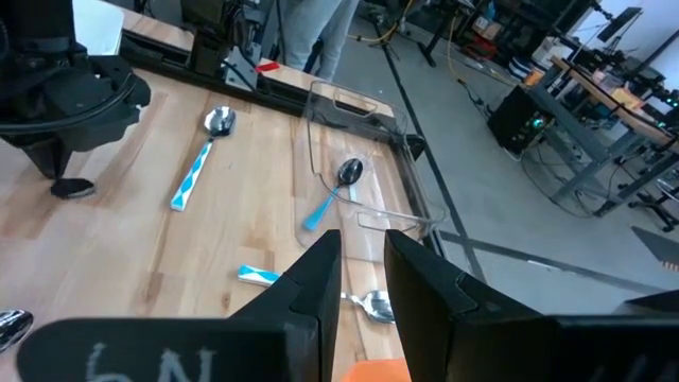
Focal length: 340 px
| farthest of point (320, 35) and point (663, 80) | Point (663, 80). |
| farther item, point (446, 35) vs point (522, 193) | Point (446, 35). |
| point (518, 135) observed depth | 3.24 metres. |
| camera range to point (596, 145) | 2.81 metres. |
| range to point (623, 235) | 3.03 metres. |
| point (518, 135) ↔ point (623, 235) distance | 1.25 metres. |
